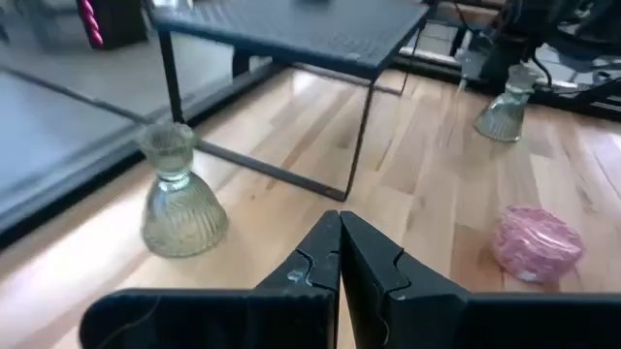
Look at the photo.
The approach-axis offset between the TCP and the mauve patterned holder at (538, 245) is 10.9 centimeters.
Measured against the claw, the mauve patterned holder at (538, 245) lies right.
